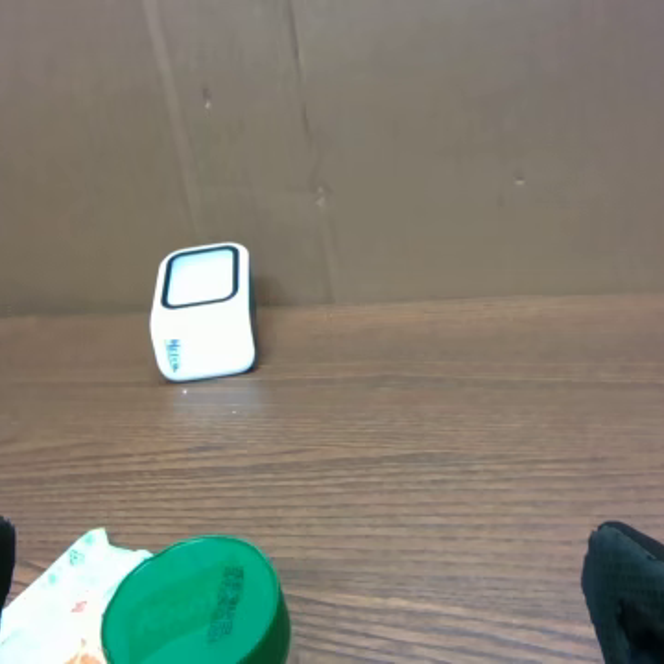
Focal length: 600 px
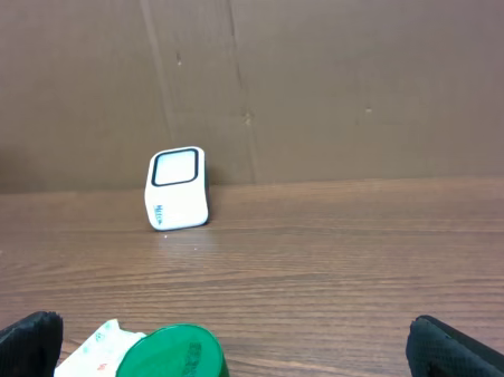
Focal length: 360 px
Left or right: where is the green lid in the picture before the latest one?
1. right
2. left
2
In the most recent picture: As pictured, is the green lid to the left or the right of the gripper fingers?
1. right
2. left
2
